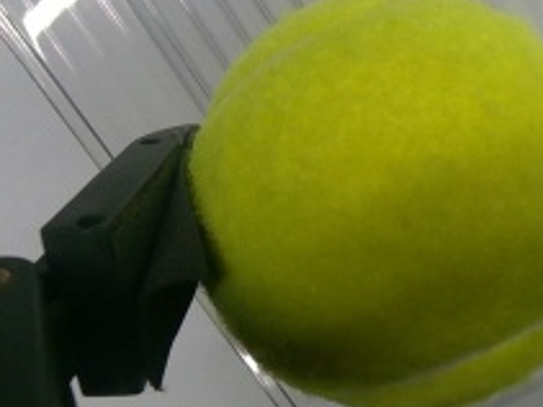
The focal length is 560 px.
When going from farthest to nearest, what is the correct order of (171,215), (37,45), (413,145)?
(37,45)
(171,215)
(413,145)

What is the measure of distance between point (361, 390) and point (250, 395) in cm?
14.5

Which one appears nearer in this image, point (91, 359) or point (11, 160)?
point (91, 359)

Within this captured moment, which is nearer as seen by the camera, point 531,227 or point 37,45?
point 531,227

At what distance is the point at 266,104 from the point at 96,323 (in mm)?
39

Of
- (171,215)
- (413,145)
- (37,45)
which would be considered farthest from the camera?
(37,45)

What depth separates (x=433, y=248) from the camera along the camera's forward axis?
7.2 cm

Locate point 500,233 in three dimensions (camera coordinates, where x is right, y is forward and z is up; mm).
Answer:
(31, 71, -4)

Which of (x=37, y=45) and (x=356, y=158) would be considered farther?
(x=37, y=45)

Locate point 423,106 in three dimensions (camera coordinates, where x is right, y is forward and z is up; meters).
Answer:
(0.020, 0.071, 0.013)

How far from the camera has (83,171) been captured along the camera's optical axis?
0.677ft

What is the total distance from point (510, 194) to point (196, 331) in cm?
16.4

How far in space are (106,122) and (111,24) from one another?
0.032 metres

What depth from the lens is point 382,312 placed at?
7.6cm

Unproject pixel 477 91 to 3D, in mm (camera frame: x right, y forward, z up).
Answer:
(28, 71, 15)

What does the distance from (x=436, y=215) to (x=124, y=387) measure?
0.171 feet

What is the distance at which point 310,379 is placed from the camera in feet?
0.283

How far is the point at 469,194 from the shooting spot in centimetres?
7.0

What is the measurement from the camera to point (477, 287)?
0.242 ft

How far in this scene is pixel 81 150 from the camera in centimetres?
20.5

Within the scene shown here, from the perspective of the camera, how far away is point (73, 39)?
195mm

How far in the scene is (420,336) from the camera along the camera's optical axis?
0.252 feet
